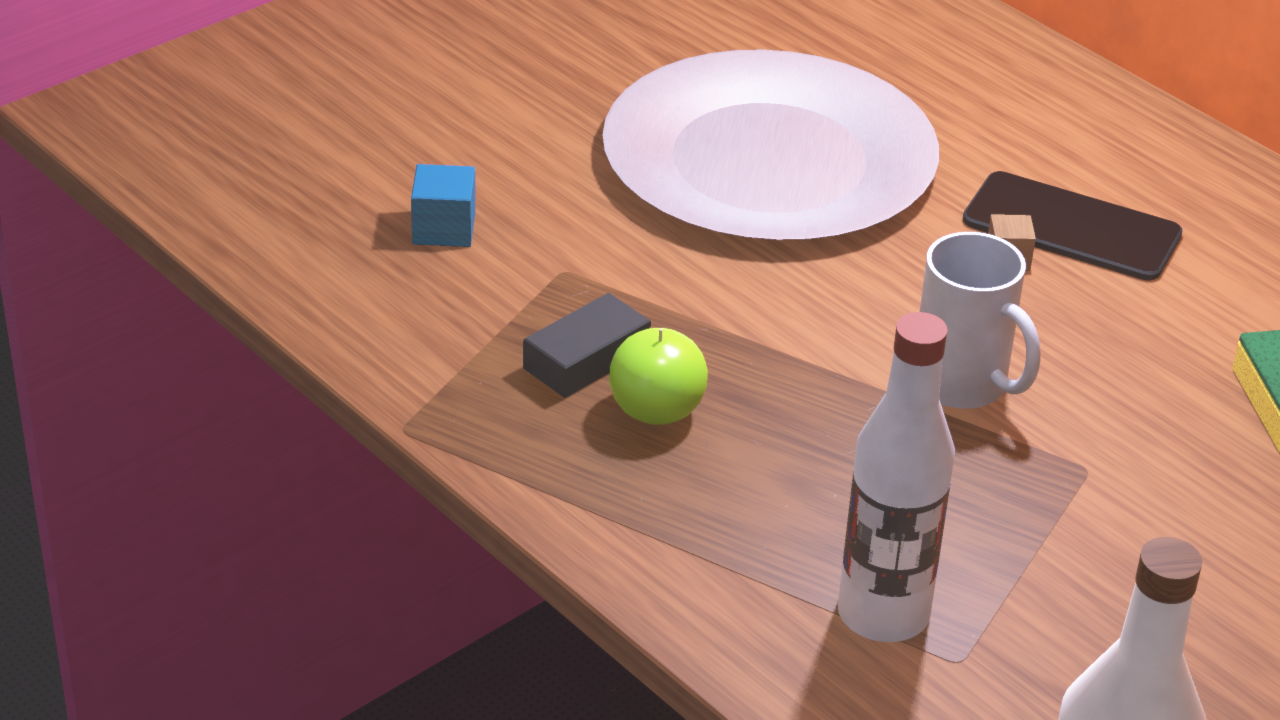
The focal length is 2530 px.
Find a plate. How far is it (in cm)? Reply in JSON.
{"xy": [771, 144], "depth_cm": 203.6}
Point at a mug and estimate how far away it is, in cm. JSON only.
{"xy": [979, 317], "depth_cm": 174.1}
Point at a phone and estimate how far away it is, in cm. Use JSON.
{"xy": [1079, 225], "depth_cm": 195.7}
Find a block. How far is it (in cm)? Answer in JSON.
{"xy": [581, 344], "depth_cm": 178.6}
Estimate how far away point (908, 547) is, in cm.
155.7
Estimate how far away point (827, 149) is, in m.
2.033
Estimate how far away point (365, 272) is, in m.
1.892
